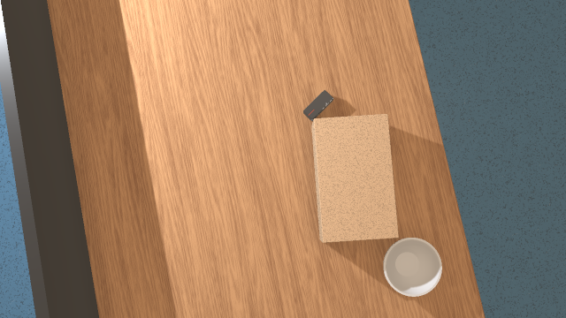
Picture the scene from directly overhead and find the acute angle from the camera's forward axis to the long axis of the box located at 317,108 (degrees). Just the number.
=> 49
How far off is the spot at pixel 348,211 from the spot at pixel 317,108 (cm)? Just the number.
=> 20.7
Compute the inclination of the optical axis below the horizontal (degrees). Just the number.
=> 84
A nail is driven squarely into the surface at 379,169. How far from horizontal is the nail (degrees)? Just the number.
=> 90
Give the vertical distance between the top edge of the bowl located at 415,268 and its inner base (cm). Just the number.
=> 4.0
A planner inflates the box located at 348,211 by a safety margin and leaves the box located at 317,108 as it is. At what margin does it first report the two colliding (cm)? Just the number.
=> 0.9
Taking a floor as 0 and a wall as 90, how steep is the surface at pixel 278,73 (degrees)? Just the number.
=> 0
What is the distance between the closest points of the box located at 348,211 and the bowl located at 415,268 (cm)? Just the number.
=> 1.1
